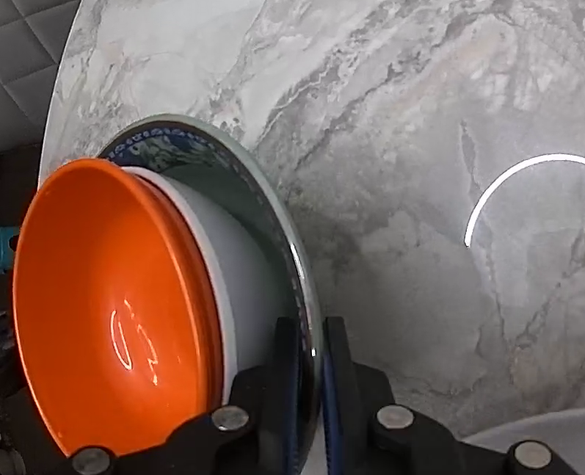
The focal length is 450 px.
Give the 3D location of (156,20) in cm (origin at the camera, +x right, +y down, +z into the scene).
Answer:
(-10.8, -17.0, 31.4)

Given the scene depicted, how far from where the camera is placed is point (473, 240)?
17.4 centimetres

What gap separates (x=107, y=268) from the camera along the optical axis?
0.544 ft

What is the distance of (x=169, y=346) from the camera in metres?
0.154

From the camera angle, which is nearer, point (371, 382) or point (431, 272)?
point (371, 382)

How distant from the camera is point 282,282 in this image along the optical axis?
0.433 feet

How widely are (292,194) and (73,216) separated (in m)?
0.111

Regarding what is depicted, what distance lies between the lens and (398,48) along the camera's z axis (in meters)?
0.198

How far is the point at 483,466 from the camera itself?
0.224 feet

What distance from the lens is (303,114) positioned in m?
0.227

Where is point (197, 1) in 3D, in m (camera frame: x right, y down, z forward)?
(-0.070, -0.170, 0.288)

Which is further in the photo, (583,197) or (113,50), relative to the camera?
(113,50)

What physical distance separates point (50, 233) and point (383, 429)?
0.142m

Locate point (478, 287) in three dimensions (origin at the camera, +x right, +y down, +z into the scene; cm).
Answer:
(7.6, 2.1, 17.2)

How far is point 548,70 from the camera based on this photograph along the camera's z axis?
0.156 meters

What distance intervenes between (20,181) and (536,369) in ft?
8.202

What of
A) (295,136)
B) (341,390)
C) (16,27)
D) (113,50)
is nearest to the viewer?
(341,390)

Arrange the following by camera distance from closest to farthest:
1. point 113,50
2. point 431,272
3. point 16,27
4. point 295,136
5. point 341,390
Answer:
point 341,390 → point 431,272 → point 295,136 → point 113,50 → point 16,27

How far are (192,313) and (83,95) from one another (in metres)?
0.344

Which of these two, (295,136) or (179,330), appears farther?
(295,136)

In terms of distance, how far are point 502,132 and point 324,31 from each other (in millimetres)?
111

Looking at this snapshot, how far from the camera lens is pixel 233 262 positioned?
0.124 meters

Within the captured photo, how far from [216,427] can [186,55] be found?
0.271 metres
